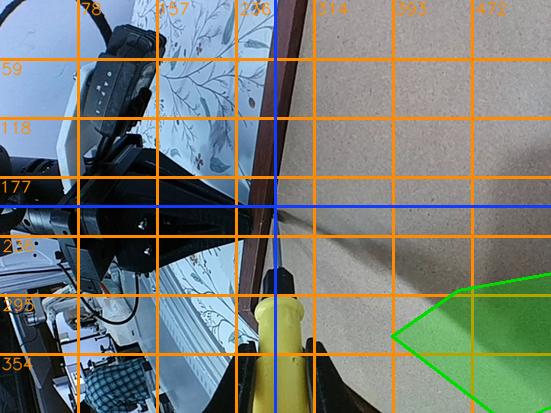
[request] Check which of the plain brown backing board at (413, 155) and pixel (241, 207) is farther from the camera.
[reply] Of the plain brown backing board at (413, 155) and pixel (241, 207), the one with the larger depth is pixel (241, 207).
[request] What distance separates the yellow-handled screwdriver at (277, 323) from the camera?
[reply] From where the picture was taken, the yellow-handled screwdriver at (277, 323) is about 9.6 cm away.
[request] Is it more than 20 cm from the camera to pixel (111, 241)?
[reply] No.
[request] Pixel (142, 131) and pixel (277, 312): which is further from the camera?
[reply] Measured from the camera, the farther of pixel (142, 131) and pixel (277, 312) is pixel (142, 131).
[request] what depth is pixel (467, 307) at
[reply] The range from the camera to pixel (467, 307) is 9.1 cm.
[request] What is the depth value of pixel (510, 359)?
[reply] Relative to the camera, pixel (510, 359) sits at a depth of 7.5 cm.
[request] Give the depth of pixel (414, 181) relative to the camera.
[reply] Pixel (414, 181) appears at a camera distance of 10.3 cm.
